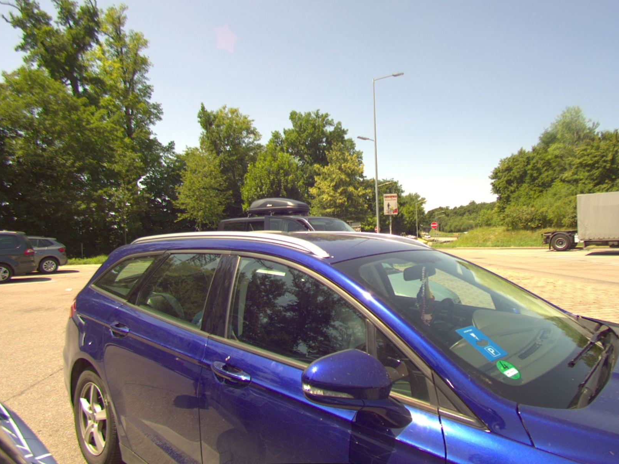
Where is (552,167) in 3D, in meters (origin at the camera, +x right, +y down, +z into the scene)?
(30.44, -7.84, 47.64)

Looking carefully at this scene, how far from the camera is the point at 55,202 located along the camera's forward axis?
2404cm

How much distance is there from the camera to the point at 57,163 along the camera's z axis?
25397 mm

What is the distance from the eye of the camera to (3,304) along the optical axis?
8952 mm

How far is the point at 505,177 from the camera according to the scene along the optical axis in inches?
1833

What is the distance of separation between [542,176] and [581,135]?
17.8 feet

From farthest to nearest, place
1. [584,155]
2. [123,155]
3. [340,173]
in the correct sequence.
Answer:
[584,155] → [123,155] → [340,173]

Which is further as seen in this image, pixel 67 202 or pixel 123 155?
pixel 123 155

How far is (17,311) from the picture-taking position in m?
8.01

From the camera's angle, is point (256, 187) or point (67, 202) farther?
point (256, 187)

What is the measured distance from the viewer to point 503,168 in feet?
155

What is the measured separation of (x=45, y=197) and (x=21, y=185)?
5.03 ft

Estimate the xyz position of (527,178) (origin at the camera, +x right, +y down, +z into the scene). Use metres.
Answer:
(25.40, -6.03, 44.41)

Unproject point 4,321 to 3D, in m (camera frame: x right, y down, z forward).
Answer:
(-5.45, 1.56, 7.04)

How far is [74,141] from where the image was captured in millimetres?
29455

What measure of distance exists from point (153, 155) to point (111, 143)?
11730 millimetres

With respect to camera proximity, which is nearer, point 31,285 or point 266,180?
point 31,285

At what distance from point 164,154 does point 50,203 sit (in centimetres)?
1907

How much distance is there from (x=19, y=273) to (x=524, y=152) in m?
52.0

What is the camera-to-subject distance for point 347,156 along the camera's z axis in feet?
82.8

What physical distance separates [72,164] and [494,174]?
1800 inches

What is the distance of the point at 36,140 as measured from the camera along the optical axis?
2585cm

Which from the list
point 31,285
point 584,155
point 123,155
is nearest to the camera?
point 31,285
